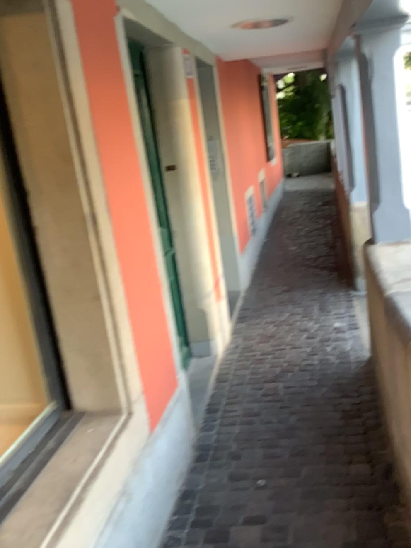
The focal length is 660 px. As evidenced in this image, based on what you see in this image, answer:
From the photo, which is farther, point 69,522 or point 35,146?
point 35,146

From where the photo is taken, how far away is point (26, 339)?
239 centimetres

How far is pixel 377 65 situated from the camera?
3.40 metres

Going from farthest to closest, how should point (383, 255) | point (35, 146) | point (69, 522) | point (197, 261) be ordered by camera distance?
1. point (197, 261)
2. point (383, 255)
3. point (35, 146)
4. point (69, 522)

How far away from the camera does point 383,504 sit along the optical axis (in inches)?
96.1

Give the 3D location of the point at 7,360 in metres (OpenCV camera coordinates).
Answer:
(-0.73, 0.32, 2.44)

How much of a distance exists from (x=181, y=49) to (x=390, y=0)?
1.92m

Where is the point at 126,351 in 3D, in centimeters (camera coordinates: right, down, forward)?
(-28, 27, 232)

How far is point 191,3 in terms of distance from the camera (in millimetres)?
3378

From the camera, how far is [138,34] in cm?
360

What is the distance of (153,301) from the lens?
281 cm

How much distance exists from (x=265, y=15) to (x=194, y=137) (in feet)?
2.90

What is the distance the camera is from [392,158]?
3501 millimetres

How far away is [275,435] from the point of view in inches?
123

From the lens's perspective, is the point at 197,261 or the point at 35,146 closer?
the point at 35,146

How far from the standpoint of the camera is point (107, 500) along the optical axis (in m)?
1.99

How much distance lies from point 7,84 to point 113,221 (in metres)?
0.56

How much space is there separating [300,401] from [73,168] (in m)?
1.93

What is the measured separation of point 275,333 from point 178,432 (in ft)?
6.06

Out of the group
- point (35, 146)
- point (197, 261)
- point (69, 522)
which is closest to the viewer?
point (69, 522)

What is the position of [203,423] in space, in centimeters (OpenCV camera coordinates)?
(-1, 77, 338)

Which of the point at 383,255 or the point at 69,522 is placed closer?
the point at 69,522

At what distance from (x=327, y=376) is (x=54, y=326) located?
78.9 inches
